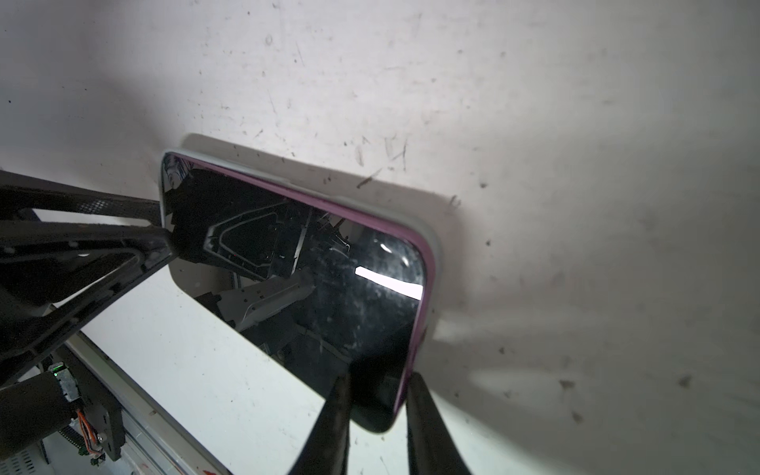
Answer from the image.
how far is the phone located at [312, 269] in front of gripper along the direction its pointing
about 0.021 meters
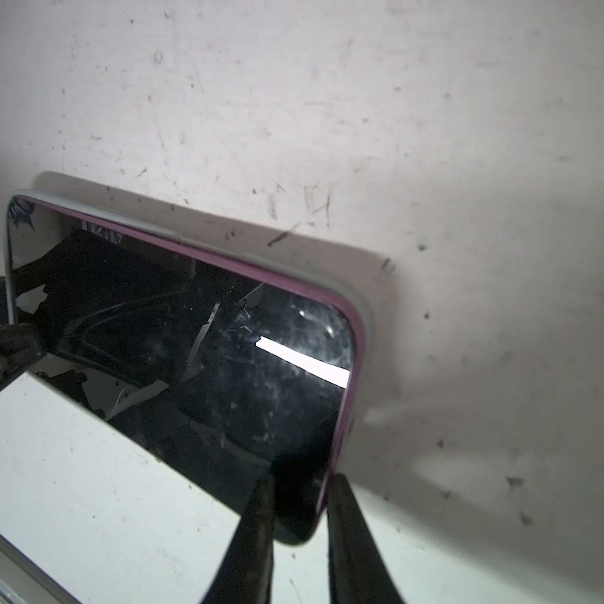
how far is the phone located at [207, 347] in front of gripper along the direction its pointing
about 0.020 meters
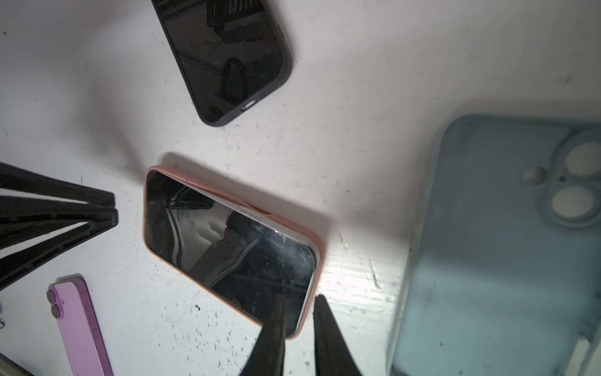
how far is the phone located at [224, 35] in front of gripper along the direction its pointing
about 0.097 meters
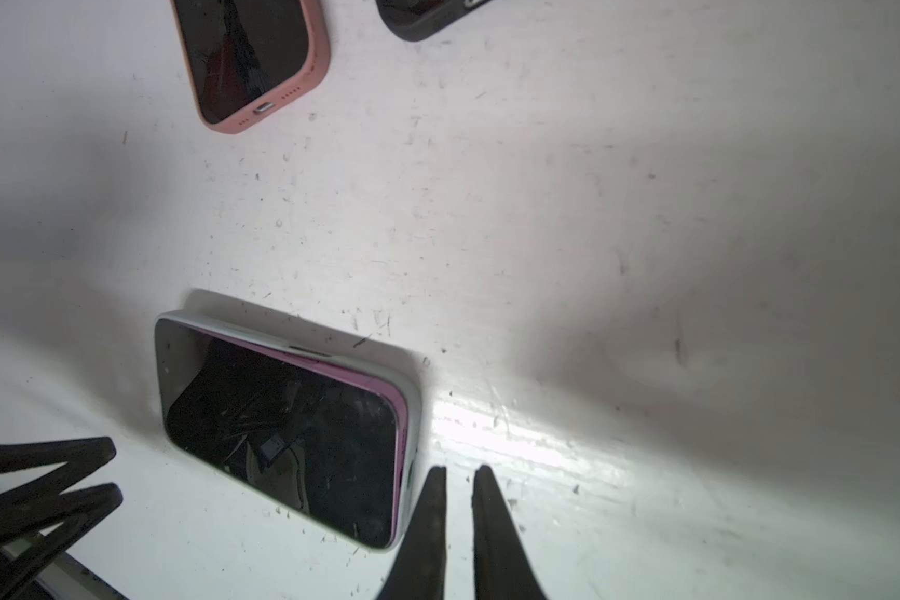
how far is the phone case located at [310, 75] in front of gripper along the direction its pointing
about 0.104 meters
